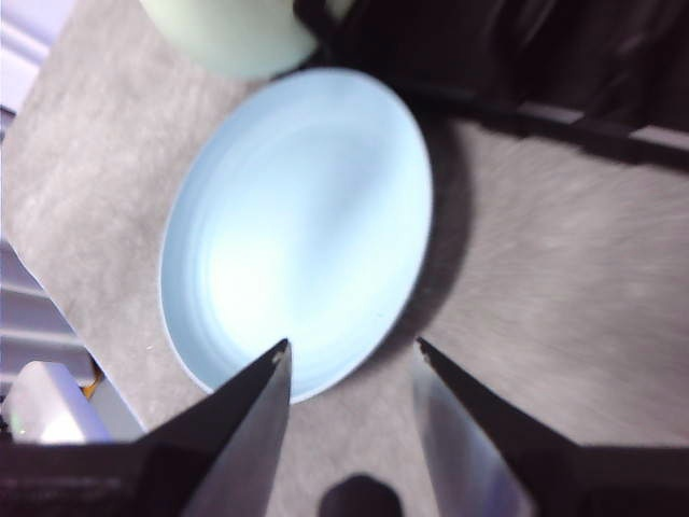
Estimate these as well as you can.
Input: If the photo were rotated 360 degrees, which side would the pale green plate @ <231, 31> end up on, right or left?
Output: Left.
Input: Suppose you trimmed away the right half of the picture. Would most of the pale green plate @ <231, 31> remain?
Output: Yes.
